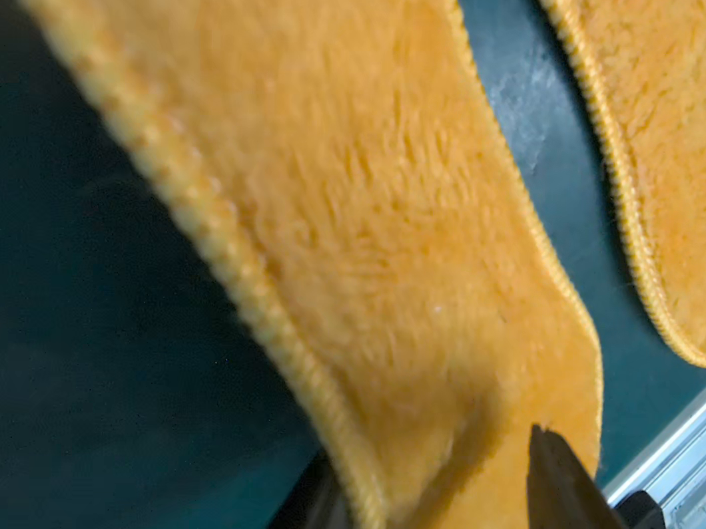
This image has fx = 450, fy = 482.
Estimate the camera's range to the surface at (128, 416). approx. 9.5 cm
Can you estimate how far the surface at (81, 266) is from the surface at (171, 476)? approx. 4.6 cm
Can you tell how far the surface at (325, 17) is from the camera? approx. 6.6 cm
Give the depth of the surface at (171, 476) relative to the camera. approx. 10.4 cm
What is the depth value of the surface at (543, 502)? approx. 8.4 cm
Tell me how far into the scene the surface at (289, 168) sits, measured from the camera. approx. 7.3 cm
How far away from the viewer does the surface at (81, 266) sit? approx. 8.0 cm
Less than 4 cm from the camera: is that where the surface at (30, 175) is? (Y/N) N
